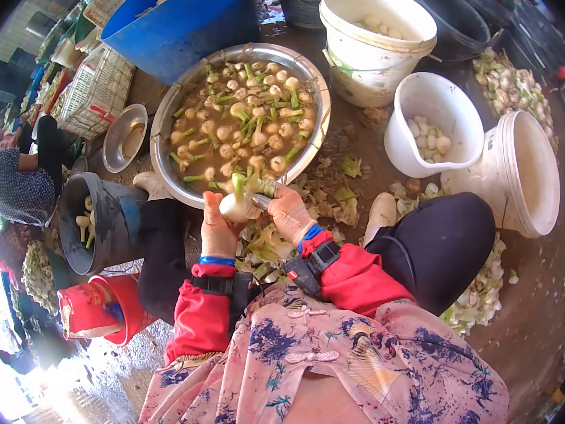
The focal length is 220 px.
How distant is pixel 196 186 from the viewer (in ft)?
2.101

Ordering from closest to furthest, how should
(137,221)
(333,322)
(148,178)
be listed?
(333,322)
(137,221)
(148,178)

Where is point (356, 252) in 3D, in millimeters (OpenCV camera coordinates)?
(123, 68, 351)

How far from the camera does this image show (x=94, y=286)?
1.753 feet

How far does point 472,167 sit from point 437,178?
0.221 metres

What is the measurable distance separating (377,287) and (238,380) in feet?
0.741

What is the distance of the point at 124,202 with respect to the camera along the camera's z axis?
56.8 centimetres

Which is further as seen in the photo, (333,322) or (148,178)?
(148,178)

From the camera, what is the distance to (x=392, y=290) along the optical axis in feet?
0.935

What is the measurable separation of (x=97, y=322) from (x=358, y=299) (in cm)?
78.9

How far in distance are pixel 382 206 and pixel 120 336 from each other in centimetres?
102.4

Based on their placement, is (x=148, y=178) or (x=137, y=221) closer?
(x=137, y=221)

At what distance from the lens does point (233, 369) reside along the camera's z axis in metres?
0.185

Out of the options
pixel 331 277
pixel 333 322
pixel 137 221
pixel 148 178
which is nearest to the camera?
pixel 333 322

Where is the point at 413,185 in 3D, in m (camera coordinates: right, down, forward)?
(0.442, -0.092, 0.650)

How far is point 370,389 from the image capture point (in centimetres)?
13.1

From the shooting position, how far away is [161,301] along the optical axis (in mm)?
510

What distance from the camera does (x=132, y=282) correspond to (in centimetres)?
64.3

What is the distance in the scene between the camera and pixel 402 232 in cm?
32.5

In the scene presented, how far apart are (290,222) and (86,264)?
0.741m

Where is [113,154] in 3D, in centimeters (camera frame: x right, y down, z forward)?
(-83.7, -29.0, 83.8)

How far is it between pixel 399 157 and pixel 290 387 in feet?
2.010
